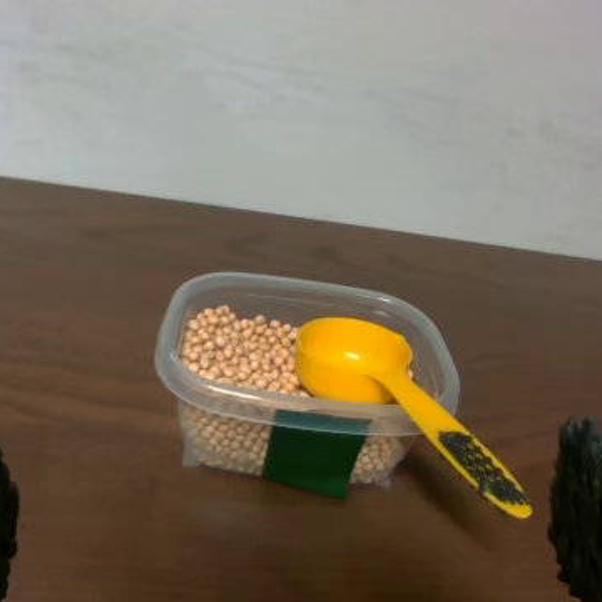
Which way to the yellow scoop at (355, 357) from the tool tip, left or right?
right
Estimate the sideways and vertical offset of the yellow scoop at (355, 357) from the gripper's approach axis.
right: 47 mm, down: 89 mm
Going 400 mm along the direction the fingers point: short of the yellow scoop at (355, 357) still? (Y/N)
N
